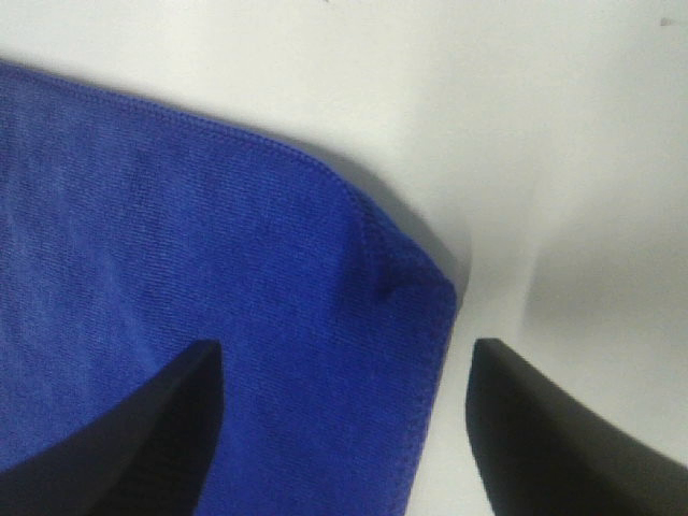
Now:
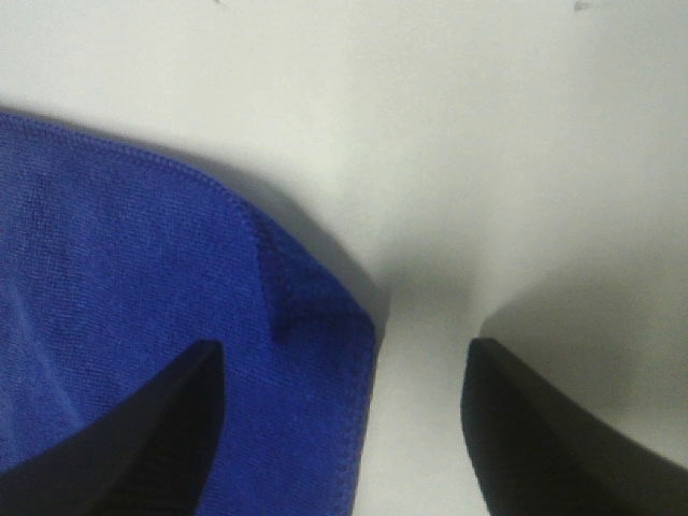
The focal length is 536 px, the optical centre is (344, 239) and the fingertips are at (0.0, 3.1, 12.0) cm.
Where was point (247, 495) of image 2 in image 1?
[320, 446]
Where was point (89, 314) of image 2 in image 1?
[177, 279]
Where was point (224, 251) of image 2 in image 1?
[316, 225]
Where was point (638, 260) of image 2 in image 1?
out of view
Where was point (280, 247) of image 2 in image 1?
[380, 221]
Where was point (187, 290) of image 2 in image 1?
[277, 259]
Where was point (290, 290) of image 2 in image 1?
[392, 258]
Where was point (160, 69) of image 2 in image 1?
[267, 60]
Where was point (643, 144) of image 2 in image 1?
out of view
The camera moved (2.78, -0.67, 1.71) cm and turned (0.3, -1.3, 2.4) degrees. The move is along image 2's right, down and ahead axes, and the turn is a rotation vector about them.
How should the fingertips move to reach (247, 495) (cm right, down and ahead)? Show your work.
Same point in image 1: (320, 446)
Lens distortion: small
Without the rotation = (320, 446) rotated by (-0.3, 1.3, -2.4) degrees = (341, 450)
Disparity in x = 341 - 247 = 94 px
Pixels from centre = 341 - 344 = -3 px
Depth = (focal length * move right - pixels from centre * move ahead) / disparity = (536 * 2.78 - (-3) * 1.71) / 94 = (1490.08 - (-5.13)) / 94 = 1495.21 / 94 = 15.9 cm
Right of the camera ~ -2.8 cm
Down from the camera ~ 7.5 cm
Offset = (right, down, depth) - fingertips = (-2.8, 7.5, 15.9) - (0.0, 3.1, 12.0) = (-2.8, 4.4, 3.9) cm
If I closed now, would that point be between the fingertips? no
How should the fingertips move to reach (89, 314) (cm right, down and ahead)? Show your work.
Same point in image 1: (177, 279)
Lens distortion: small
Without the rotation = (177, 279) rotated by (-0.3, 1.3, -2.4) degrees = (192, 288)
Disparity in x = 192 - 89 = 103 px
Pixels from centre = 192 - 344 = -152 px
Depth = (focal length * move right - pixels from centre * move ahead) / disparity = (536 * 2.78 - (-152) * 1.71) / 103 = (1490.08 - (-259.92)) / 103 = 1750 / 103 = 17.0 cm
Right of the camera = (x - centre x) * depth / focal length = (89 - 344) * 17.0 / 536 = -8.1 cm
Down from the camera = (y - centre y) * depth / focal length = (314 - 239) * 17.0 / 536 = 2.4 cm
Offset = (right, down, depth) - fingertips = (-8.1, 2.4, 17.0) - (0.0, 3.1, 12.0) = (-8.1, -0.7, 5.0) cm
If I closed now, would that point be between the fingertips? no
